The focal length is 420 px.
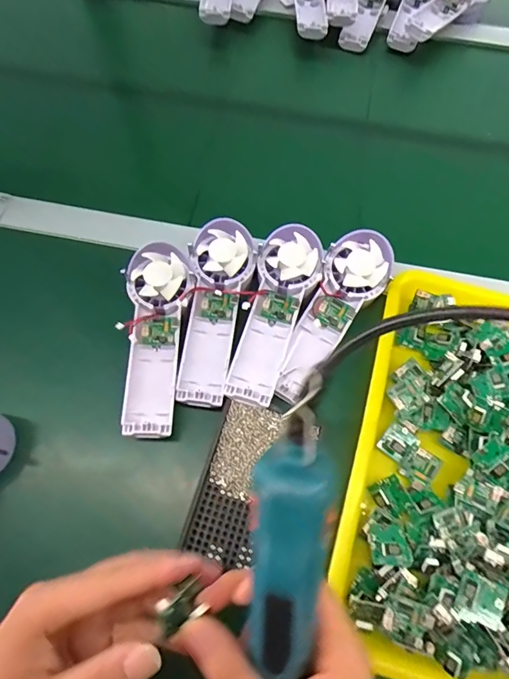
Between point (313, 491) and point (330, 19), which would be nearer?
point (313, 491)

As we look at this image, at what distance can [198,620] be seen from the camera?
221 millimetres

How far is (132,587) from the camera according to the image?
22.1 cm

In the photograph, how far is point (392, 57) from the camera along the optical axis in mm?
607

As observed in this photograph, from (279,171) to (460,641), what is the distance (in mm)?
607

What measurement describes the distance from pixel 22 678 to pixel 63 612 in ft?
0.105

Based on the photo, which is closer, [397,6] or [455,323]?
[455,323]

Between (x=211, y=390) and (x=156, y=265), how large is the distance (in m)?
0.124

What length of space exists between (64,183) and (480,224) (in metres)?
0.828

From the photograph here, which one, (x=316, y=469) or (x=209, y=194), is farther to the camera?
(x=209, y=194)

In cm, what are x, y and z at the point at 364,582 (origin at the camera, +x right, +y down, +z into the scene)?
(8.6, 19.0, 33.0)

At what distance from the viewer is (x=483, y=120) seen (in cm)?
77.7

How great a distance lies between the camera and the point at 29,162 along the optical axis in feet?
1.590

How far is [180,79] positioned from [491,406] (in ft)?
2.991

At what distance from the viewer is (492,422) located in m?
0.350

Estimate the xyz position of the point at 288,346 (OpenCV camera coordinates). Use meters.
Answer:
(0.032, 0.007, 0.393)

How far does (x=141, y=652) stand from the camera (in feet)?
0.680

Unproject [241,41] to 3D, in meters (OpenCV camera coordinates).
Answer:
(-0.019, -0.433, 0.617)

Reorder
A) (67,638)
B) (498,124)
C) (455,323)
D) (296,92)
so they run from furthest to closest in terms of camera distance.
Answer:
(498,124) → (296,92) → (455,323) → (67,638)

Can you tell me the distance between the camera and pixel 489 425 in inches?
13.84

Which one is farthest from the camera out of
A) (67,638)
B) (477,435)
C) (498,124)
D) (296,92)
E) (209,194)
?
(498,124)

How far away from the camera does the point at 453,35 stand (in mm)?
608

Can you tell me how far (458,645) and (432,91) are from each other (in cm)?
77.3
